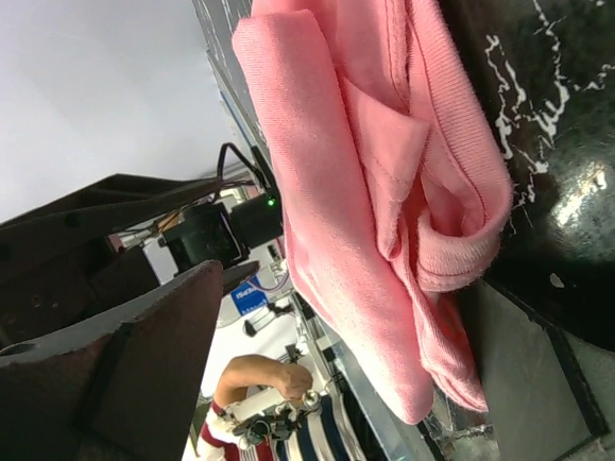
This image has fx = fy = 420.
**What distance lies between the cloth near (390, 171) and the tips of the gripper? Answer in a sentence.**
The distance separating the cloth near (390, 171) from the fingertips is 5 cm.

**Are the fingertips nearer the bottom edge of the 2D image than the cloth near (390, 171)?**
Yes.

